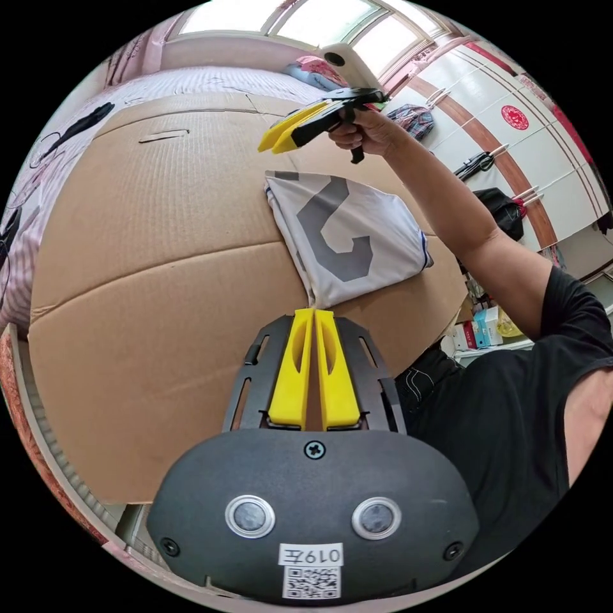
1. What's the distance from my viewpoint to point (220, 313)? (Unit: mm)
151
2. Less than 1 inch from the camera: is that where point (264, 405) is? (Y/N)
N
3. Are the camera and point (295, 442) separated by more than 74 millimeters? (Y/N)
N
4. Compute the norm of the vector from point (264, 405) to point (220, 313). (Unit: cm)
11.2
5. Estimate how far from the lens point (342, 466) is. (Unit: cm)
4.2
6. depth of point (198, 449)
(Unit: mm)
42
